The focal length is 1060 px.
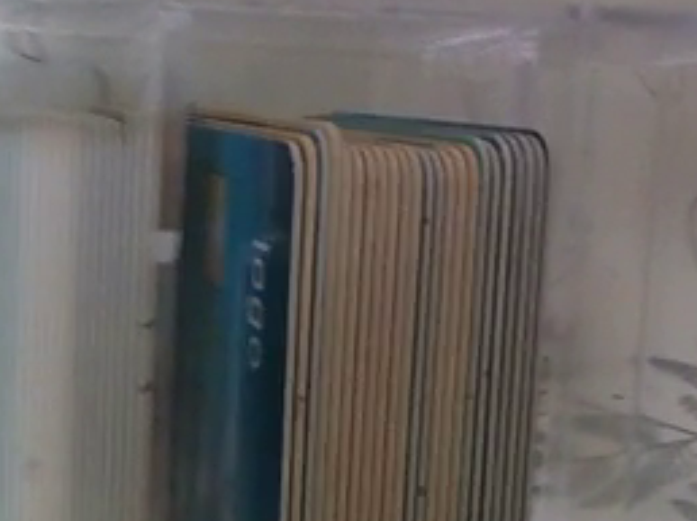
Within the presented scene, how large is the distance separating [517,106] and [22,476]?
8.1cm

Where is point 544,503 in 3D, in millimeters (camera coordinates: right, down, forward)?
(29, 36, 157)

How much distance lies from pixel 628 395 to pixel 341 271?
77mm

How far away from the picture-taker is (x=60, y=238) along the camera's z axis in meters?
0.103

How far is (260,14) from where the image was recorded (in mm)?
151

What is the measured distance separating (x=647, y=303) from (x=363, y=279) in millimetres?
73

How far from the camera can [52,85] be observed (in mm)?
155

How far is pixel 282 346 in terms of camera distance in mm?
92

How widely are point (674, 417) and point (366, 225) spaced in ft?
0.268

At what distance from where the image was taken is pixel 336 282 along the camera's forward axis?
0.299 feet

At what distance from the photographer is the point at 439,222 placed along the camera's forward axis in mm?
94

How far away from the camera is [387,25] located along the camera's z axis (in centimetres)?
15.0

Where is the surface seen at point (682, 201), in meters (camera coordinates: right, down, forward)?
(0.048, -0.009, 0.148)

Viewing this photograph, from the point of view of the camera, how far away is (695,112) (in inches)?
5.76

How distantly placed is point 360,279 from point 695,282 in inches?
2.99

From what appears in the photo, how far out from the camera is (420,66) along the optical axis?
14.9cm

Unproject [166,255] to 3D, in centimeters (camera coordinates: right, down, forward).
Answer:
(-1.7, -0.1, 10.3)
